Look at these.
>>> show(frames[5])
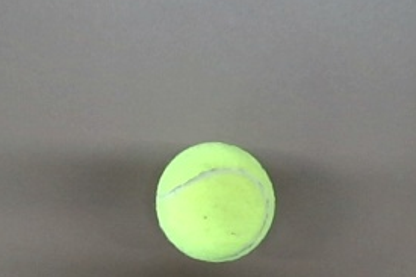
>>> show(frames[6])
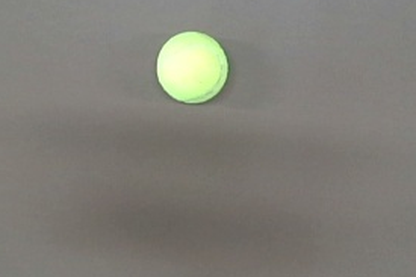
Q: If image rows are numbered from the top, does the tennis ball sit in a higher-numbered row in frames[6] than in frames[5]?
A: no
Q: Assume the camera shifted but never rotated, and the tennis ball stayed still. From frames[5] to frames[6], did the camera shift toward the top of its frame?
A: no
